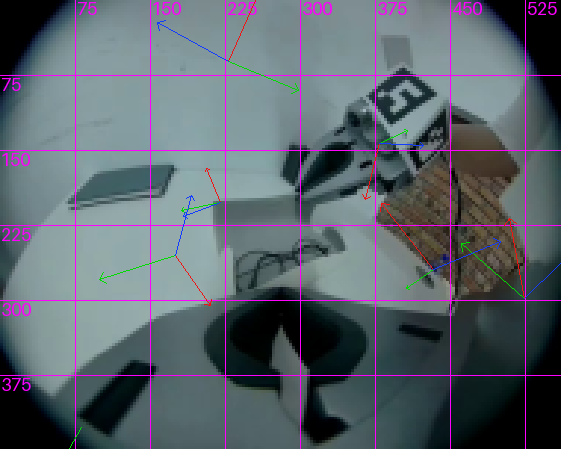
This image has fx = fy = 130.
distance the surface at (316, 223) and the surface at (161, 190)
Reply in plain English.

The real-world distance between the surface at (316, 223) and the surface at (161, 190) is approximately 305 millimetres.

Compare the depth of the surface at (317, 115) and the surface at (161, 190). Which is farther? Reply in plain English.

Ranking the surface at (317, 115) and the surface at (161, 190) by depth, the farther comes out as the surface at (317, 115).

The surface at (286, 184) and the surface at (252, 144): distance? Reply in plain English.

As the crow flies, the surface at (286, 184) to the surface at (252, 144) is 161 millimetres.

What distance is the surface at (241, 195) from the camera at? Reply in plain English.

Seen from the camera, the surface at (241, 195) lies at a depth of 268 millimetres.

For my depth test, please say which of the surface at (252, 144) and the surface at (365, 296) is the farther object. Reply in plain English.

In terms of distance to the camera, between the surface at (252, 144) and the surface at (365, 296) the larger belongs to the surface at (252, 144).

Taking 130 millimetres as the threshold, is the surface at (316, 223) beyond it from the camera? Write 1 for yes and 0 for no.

1

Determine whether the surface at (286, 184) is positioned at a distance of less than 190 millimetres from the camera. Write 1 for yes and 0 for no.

0

